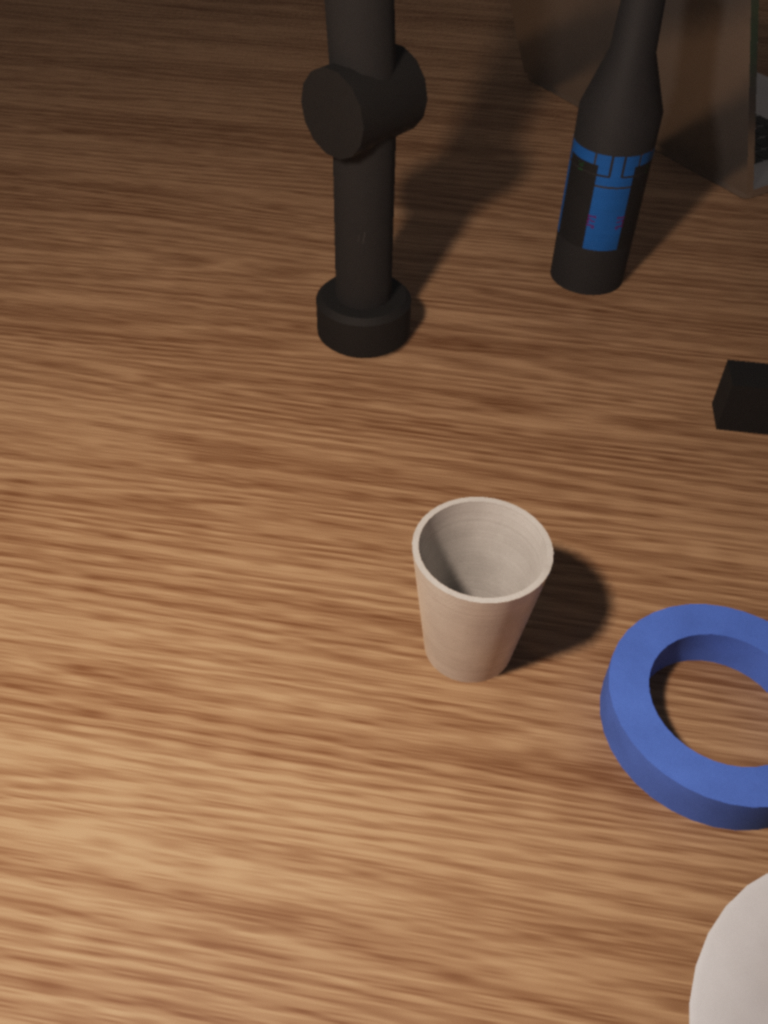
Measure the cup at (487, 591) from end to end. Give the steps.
Real size ≈ 9.4 cm
Edges: (476, 497), (498, 673)
Apparent size = √((498 - 476)² + (673 - 497)²) = 177 px
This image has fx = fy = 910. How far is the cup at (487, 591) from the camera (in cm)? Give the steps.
Depth = focal length · real size / apparent size = 910 · 9.4 / 177 = 48.3 cm
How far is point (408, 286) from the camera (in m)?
0.742
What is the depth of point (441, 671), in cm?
48.5
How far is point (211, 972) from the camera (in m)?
0.383
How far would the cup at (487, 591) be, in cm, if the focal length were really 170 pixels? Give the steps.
Depth = focal length · real size / apparent size = 170 · 9.4 / 177 = 9.0 cm
